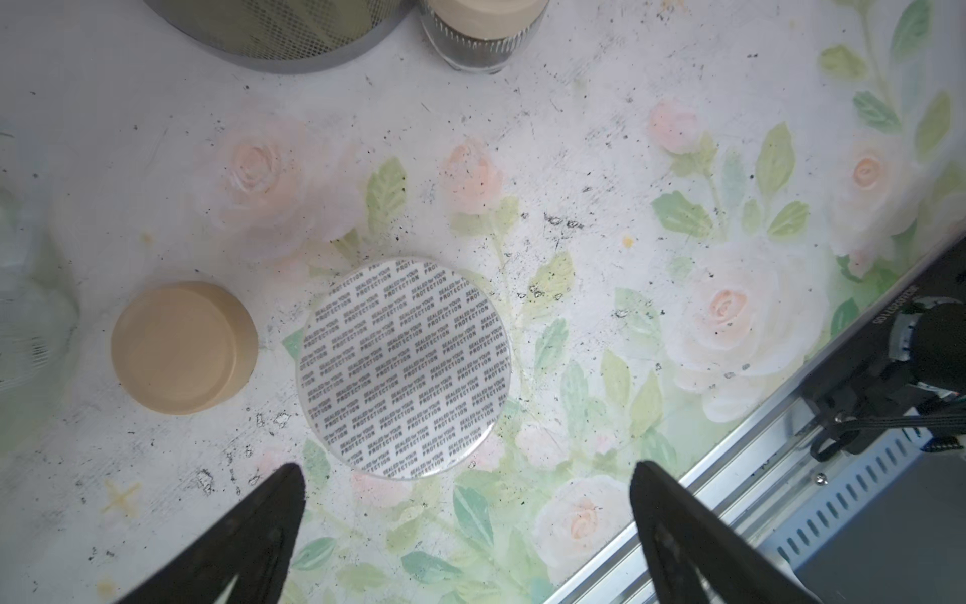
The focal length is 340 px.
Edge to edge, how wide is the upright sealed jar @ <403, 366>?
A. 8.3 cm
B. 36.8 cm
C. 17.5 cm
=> A
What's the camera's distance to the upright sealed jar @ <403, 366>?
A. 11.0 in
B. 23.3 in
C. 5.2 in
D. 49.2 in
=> C
